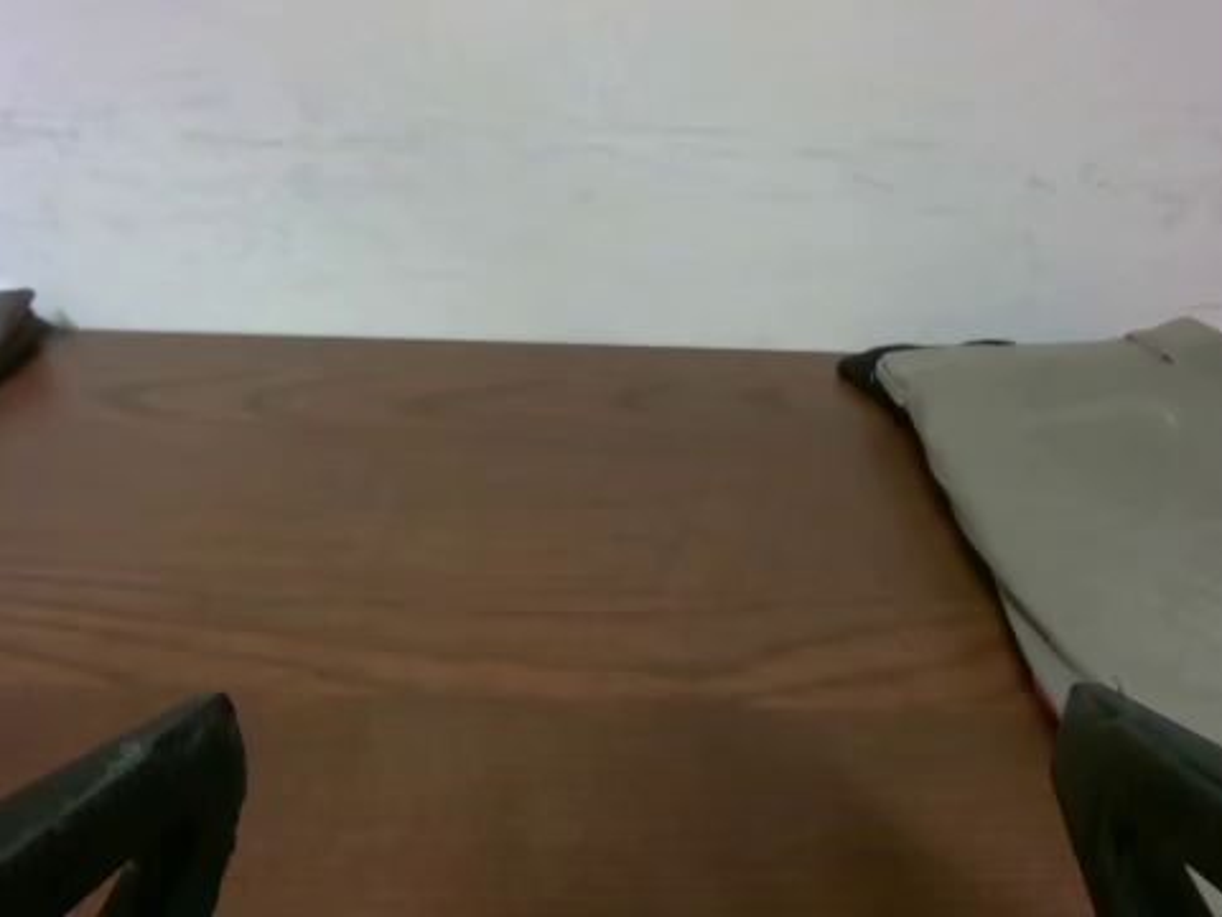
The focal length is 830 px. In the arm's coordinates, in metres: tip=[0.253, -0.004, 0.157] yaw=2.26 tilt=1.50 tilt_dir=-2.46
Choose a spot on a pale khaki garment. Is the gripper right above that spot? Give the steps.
Pale khaki garment: pixel (1213, 520)
Where the gripper would land: below the picture
Offset right in the picture ≈ 0.285 m
Offset up in the picture ≈ 0.276 m
Picture right, in the arm's axes = (cos(yaw), sin(yaw)) = (cos(2.26), sin(2.26)) = (-0.636, 0.772)
Picture up, in the arm's axes = (-sin(yaw), cos(yaw)) = (-0.772, -0.636)
Move = offset right × picture right + offset up × picture up = 0.285 × (-0.636, 0.772) + 0.276 × (-0.772, -0.636) = (-0.394, 0.044) m
Goal = tip + move = (0.253, -0.004) + (-0.394, 0.044) = (-0.141, 0.040) m
Distance to move = √((-0.394)² + 0.044²) = 0.396 m
Lined up (within 0.02 m)? 0.396 ≥ 0.02, so no
